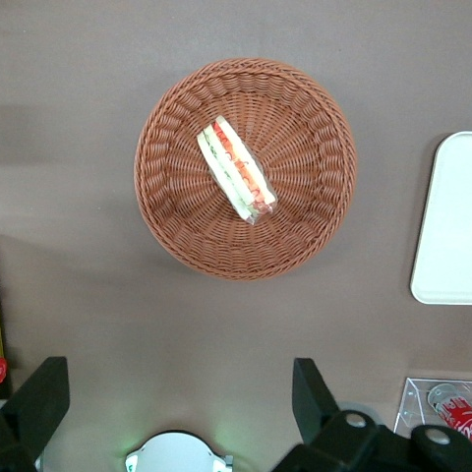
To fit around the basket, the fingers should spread 28.8 centimeters.
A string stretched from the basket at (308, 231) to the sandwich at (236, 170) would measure 15.4 centimeters.
